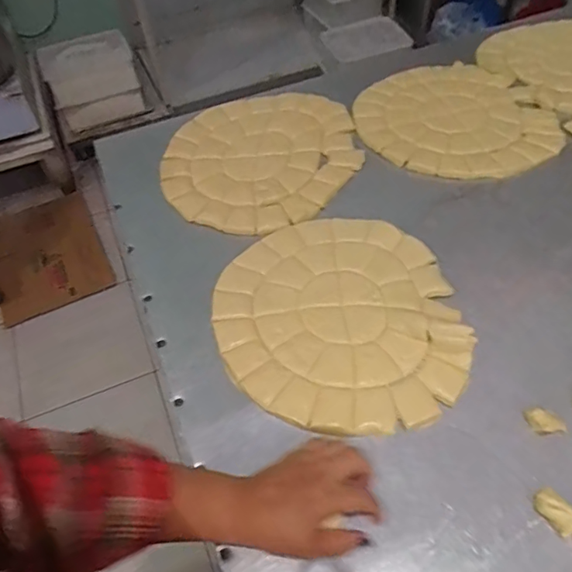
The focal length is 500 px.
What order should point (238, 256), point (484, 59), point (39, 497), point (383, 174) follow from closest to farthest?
point (39, 497)
point (238, 256)
point (383, 174)
point (484, 59)

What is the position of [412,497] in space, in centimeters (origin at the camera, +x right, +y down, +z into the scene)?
(12.3, 20.4, 48.1)

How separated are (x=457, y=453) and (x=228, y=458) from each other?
234 millimetres

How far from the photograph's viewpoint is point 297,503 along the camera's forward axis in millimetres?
440

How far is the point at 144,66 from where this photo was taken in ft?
7.84

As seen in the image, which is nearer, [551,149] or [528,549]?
[528,549]

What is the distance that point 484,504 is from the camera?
47.6 cm

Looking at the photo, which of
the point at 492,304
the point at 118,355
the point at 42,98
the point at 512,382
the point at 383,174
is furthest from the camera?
the point at 42,98

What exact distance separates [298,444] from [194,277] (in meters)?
0.27

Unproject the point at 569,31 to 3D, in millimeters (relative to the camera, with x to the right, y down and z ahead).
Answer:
(585, -525, 1027)

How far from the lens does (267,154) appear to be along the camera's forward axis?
2.704 ft

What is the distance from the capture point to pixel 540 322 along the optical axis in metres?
0.59

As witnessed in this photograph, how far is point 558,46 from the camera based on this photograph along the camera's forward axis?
994mm

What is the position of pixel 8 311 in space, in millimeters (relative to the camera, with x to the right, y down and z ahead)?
(-984, 89, 1766)

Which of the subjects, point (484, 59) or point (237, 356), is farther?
point (484, 59)

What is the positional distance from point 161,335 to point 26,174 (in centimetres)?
183.9

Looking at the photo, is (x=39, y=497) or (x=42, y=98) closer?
(x=39, y=497)

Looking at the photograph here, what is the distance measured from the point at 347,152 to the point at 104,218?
1.50 m

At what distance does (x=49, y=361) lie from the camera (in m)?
1.66

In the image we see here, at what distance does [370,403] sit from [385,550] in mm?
140

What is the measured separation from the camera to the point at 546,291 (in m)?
0.61

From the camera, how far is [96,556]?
0.37m

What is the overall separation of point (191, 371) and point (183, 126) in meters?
0.47
